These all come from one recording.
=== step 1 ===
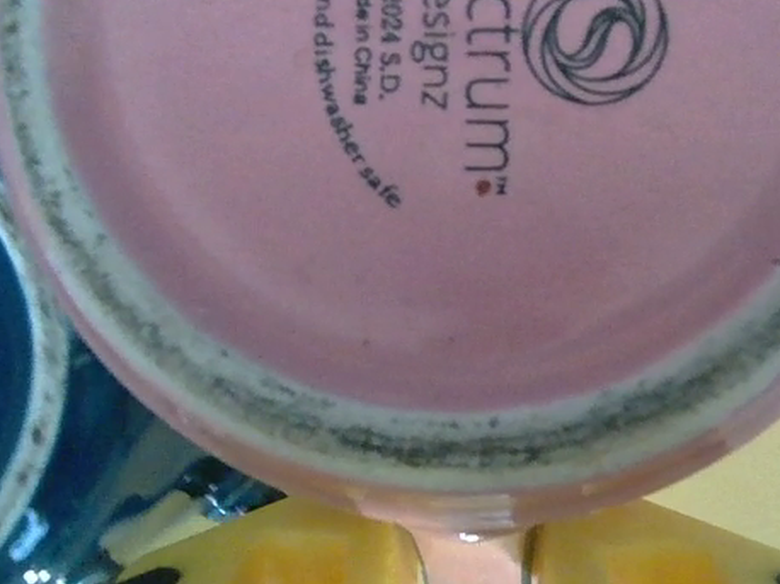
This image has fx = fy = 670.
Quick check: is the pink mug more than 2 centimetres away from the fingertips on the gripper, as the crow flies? yes
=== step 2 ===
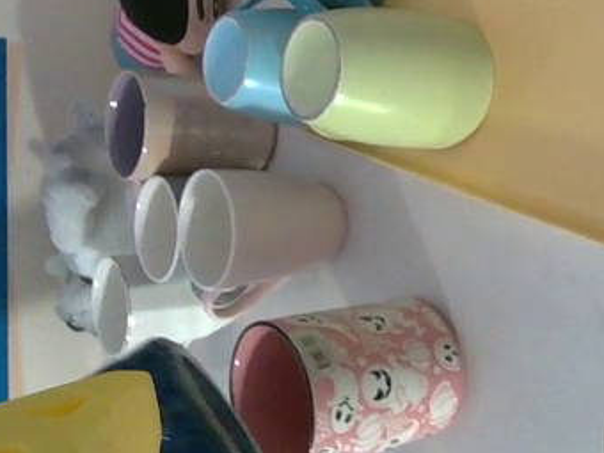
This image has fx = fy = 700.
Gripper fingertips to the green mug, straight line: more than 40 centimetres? no
